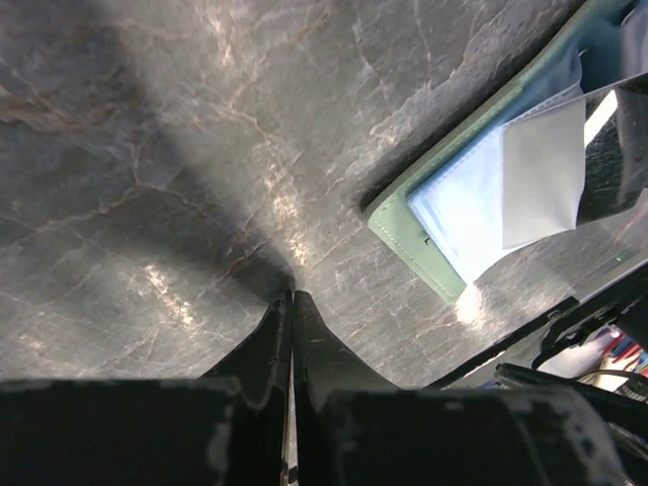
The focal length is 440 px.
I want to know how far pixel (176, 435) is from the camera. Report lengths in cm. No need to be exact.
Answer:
Depth: 3 centimetres.
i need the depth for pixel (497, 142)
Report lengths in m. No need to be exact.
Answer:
Its depth is about 0.14 metres.
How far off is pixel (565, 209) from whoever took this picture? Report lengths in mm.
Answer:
165 millimetres.
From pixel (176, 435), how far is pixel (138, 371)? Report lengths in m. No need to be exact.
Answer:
Straight line: 0.12 metres.
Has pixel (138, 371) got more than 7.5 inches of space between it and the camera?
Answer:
No
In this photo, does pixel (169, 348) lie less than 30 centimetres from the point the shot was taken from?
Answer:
Yes
